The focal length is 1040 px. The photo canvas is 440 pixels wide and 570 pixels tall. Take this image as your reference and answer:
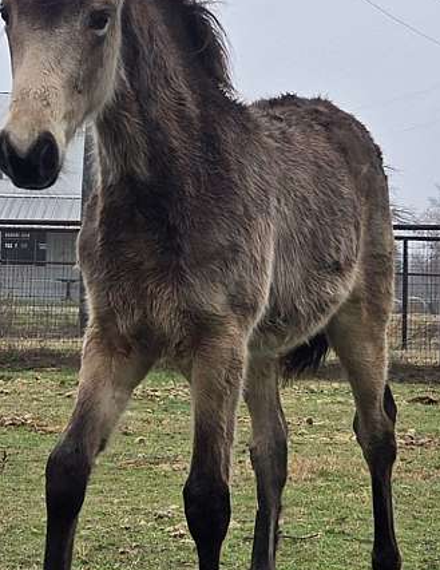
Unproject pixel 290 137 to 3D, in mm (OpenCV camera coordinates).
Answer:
(348, -727, 5110)

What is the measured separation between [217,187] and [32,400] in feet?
24.7

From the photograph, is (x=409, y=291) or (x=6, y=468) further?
(x=409, y=291)

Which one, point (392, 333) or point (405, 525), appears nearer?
point (405, 525)

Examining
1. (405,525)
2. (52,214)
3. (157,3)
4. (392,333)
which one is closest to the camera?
(157,3)

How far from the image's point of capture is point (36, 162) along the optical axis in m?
2.92

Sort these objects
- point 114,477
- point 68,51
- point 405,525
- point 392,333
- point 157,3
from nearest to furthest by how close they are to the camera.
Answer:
point 68,51 → point 157,3 → point 405,525 → point 114,477 → point 392,333

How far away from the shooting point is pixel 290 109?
5.67 metres

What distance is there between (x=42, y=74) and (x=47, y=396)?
8.46 m

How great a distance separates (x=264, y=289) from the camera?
389 cm

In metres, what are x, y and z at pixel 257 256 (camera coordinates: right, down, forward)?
(0.14, -0.11, 3.85)

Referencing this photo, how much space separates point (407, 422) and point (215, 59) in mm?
6637

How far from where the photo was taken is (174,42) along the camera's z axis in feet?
13.3

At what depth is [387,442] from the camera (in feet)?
16.7

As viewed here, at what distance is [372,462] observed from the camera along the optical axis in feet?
16.6

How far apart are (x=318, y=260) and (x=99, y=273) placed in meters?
1.38

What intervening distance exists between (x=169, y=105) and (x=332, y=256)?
1.35m

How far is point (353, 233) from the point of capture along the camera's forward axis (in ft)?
17.1

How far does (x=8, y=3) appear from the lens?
3324mm

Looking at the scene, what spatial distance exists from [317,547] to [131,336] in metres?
2.45

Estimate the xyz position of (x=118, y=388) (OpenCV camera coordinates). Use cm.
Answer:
(-36, 37, 371)

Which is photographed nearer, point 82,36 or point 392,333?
point 82,36

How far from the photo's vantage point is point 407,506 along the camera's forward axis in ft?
21.8
